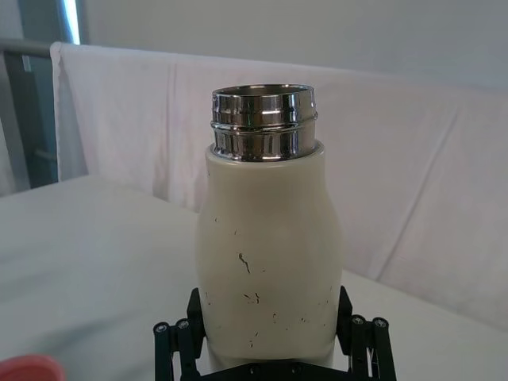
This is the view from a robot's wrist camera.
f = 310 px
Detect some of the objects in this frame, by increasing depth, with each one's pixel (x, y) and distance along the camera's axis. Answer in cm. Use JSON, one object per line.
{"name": "white cloth", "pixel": [140, 120], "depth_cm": 75.6}
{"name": "gray metal rail", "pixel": [27, 48], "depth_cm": 92.3}
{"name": "white cloth", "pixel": [7, 186], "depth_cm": 109.0}

